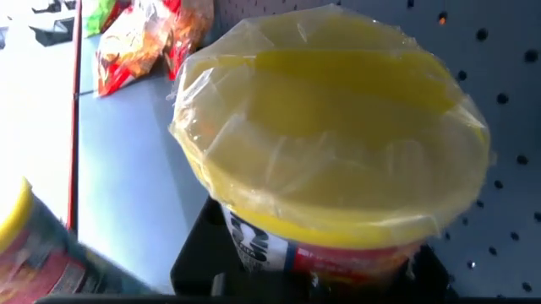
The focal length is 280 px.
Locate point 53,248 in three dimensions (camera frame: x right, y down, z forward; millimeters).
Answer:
(-103, 47, 131)

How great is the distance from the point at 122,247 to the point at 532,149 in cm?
36.5

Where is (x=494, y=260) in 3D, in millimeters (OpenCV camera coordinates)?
(151, 73, 183)

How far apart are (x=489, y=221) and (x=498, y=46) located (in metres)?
0.110

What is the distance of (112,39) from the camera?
19.90 inches

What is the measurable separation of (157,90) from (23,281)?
44.1 cm

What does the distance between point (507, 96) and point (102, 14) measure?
0.772 metres

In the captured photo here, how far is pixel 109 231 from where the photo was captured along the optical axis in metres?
0.326

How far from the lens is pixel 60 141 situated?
0.429 metres

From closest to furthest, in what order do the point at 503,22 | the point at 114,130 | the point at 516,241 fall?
the point at 503,22
the point at 516,241
the point at 114,130

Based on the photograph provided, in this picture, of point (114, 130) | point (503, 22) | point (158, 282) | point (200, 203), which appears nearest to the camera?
point (503, 22)

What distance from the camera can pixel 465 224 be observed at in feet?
0.644

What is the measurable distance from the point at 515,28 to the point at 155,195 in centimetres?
36.9

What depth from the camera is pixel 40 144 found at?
1.399 feet

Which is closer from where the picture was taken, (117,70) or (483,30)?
(483,30)

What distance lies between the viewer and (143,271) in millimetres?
296

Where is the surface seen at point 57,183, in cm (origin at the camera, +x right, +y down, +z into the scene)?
(-28.9, 4.4, 37.6)

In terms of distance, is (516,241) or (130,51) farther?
(130,51)

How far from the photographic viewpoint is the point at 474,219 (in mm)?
187

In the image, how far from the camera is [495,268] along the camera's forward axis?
0.606 ft

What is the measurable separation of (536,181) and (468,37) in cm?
8.5

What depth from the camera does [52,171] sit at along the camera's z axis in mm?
391

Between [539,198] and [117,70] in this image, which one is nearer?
[539,198]
